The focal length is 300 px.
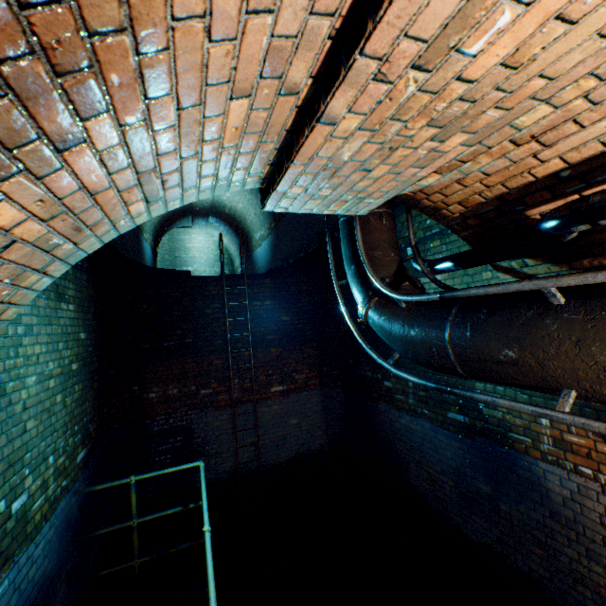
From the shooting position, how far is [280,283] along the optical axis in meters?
6.73

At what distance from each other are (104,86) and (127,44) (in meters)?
0.13

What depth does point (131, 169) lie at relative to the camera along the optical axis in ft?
3.80

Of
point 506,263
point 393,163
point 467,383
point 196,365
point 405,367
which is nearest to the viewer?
point 393,163

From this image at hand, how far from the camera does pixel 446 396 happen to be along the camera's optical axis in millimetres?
4129

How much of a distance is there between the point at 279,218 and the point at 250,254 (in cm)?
556

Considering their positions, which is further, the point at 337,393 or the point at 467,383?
the point at 337,393

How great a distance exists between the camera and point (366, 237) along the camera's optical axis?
2.43 metres

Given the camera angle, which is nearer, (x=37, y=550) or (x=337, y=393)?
(x=37, y=550)

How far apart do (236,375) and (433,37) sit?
6115 millimetres

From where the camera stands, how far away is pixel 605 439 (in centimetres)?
251

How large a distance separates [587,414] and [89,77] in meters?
3.79

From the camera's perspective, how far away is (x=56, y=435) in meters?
3.17

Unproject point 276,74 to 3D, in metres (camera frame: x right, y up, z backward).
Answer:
(-0.09, 0.76, -1.01)

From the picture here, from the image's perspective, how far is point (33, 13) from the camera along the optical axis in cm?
54

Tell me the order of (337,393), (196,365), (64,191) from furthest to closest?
(337,393) > (196,365) > (64,191)

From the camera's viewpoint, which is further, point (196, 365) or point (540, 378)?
point (196, 365)

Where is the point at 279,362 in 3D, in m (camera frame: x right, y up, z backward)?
(-0.51, -1.29, -6.60)

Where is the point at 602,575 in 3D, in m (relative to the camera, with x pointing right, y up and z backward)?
(2.60, -2.36, -2.62)

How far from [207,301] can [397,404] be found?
4078 millimetres

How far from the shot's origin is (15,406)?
249cm

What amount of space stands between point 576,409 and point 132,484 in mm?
4756

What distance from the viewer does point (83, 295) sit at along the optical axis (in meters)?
4.29
